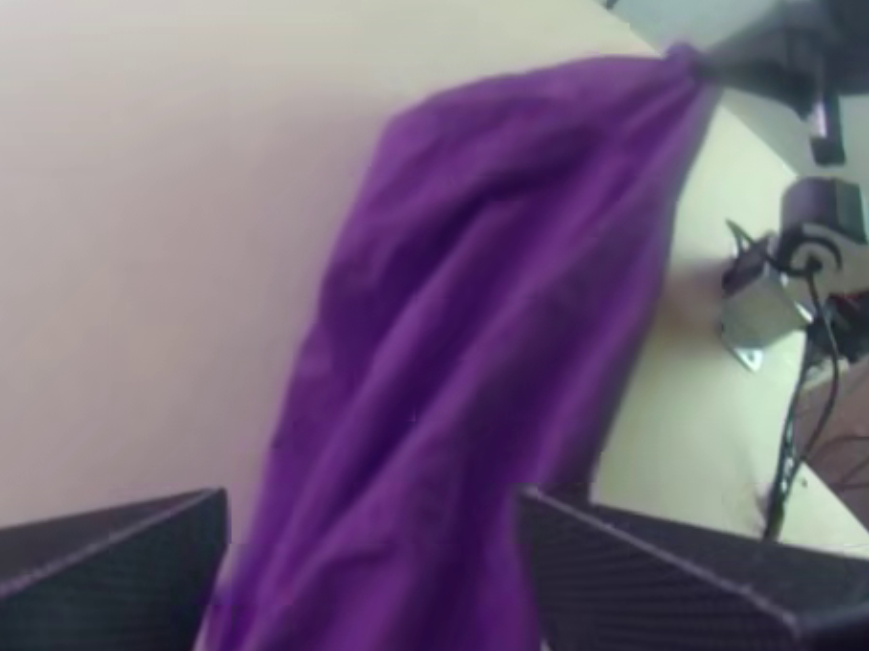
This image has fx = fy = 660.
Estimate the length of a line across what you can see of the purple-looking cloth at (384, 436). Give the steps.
True size ≈ 15.0 cm
Edges: (282, 411), (573, 485)
Apparent size = √((573 − 282)² + (485 − 411)²) = 300 px
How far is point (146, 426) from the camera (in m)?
0.310
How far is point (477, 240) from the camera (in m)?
0.347
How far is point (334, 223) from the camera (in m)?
0.390
